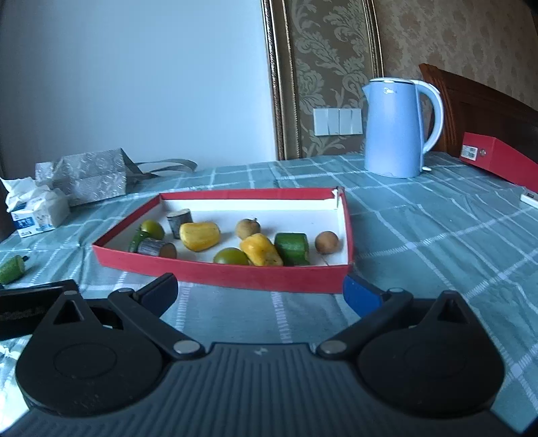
Which vertical line of a 3x3 composition grid lies farther from the blue kettle: left or right? left
Is the claim 'the blue kettle is nearer the camera than the brown round fruit near (325, 241)' true? no
To stretch a string straight from the camera to one object, which needs the shorter string, the brown round fruit near (325, 241) or the blue kettle? the brown round fruit
Sweeping upward from the bottom border of the picture, would the blue kettle be reached after the brown round fruit near (325, 241)? yes
